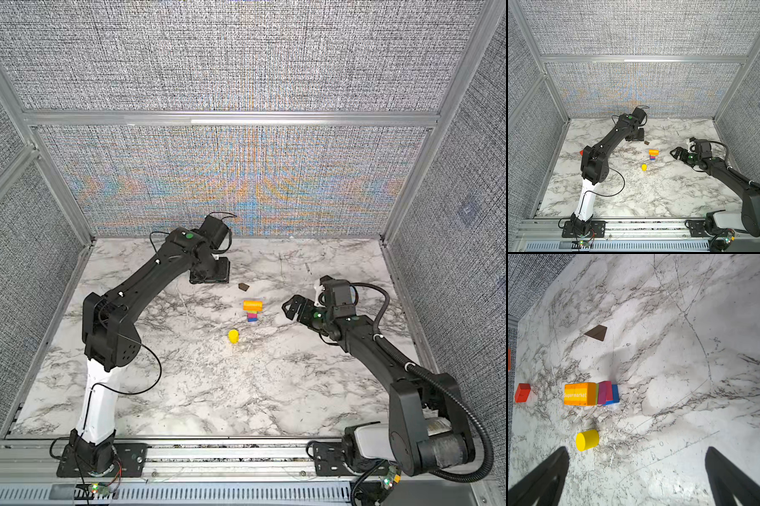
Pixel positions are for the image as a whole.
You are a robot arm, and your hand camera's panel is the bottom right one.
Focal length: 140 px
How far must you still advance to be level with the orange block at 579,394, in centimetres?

For the fingertips to be even with the orange block at 579,394, the arm must advance 9.5 cm.

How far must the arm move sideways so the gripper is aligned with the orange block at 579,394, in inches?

Measured left/right from the fingertips, the orange block at 579,394 sits 2.9 in left.

